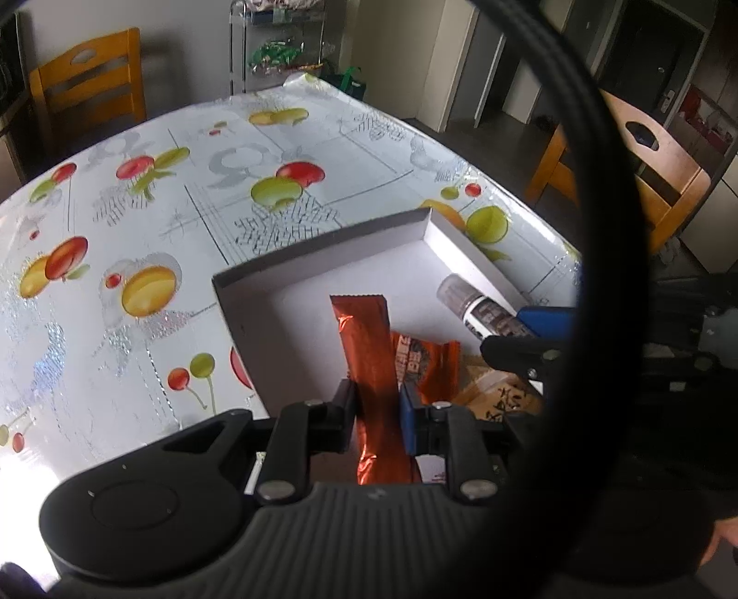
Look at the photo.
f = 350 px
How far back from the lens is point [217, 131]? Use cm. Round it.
~40 centimetres.
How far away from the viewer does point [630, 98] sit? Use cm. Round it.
~223 centimetres.
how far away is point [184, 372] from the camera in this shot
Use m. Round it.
~0.21 metres.
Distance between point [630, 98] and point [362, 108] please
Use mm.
~3639 millimetres.
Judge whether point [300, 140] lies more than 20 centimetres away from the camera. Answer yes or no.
Yes.
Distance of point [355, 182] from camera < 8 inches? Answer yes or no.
No.
